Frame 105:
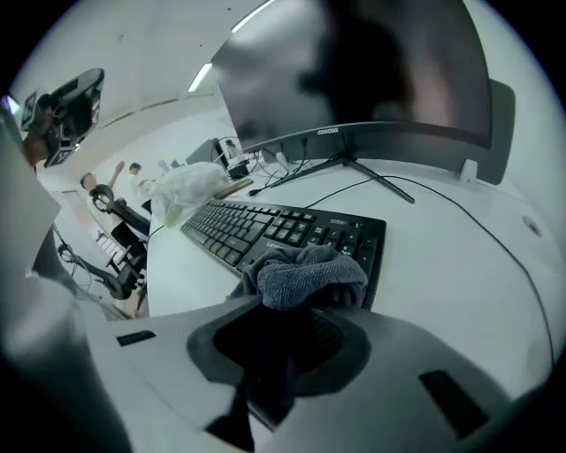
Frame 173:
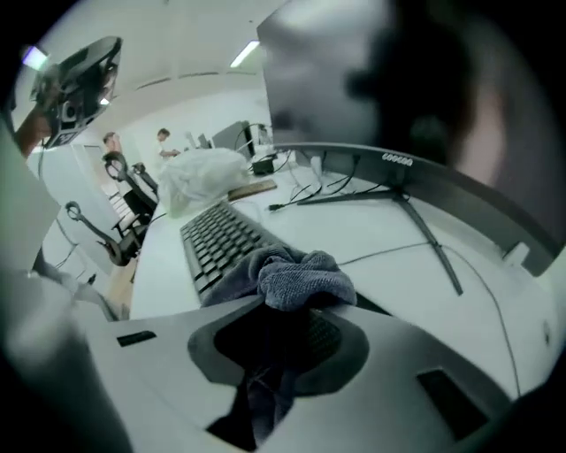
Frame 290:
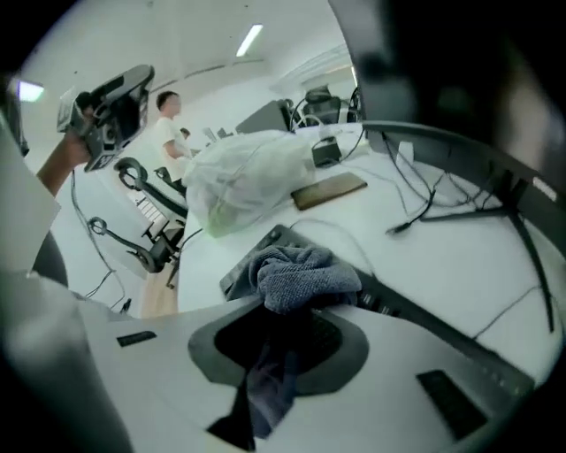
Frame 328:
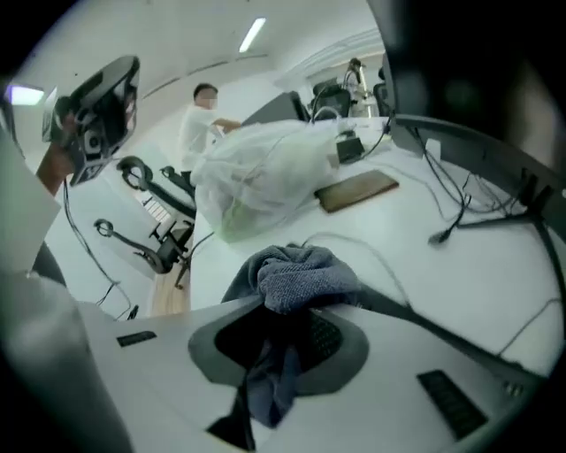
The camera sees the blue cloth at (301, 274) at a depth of 3.5 inches.
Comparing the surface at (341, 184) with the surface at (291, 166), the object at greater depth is the surface at (341, 184).
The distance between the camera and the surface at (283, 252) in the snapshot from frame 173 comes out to 4.4 inches.
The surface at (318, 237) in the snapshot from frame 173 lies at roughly 8.2 inches from the camera.
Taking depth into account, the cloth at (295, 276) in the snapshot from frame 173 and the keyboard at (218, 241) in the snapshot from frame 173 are 6.5 inches apart.
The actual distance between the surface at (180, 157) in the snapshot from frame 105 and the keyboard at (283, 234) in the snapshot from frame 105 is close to 184.0 inches.
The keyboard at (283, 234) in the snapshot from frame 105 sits 6.7 inches from the camera.
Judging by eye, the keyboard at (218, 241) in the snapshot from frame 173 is 8.2 inches from the camera.
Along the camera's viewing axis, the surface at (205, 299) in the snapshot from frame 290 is 7.4 inches out.
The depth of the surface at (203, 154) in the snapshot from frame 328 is 8.8 inches.
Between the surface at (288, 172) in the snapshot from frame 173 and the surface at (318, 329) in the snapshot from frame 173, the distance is 18.8 inches.
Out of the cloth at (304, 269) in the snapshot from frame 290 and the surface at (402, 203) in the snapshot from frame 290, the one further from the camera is the surface at (402, 203) in the snapshot from frame 290.
